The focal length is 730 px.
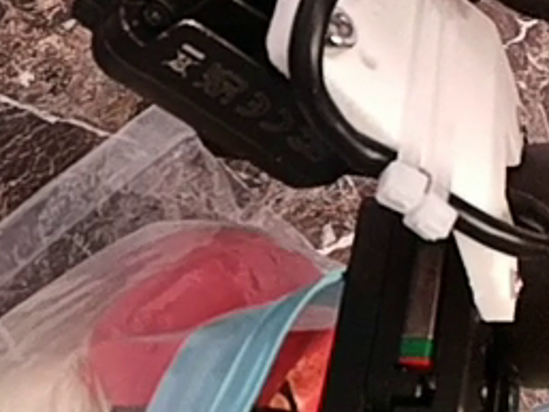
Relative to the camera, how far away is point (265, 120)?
0.373ft

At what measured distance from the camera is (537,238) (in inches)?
5.21

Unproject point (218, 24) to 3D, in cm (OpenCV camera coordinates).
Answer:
(-0.8, -2.6, 10.4)

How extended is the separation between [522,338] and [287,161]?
0.064 m

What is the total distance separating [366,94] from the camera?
0.342 ft

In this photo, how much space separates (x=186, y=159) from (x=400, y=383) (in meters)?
0.235

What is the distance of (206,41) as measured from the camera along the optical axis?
101 mm

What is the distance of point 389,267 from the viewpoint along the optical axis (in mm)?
145

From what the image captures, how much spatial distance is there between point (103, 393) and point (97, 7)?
5.73 inches

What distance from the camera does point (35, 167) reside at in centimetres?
30.8

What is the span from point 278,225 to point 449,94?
9.60 inches

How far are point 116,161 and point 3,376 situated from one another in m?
0.134

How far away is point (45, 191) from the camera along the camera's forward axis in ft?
0.989

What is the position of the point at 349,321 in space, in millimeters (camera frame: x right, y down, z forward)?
(15, 22, 143)

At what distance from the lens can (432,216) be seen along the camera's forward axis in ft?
0.367

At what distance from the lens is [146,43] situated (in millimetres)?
103

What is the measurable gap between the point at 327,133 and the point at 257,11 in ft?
0.066

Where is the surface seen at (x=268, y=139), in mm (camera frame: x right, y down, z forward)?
(-1, -11, 117)
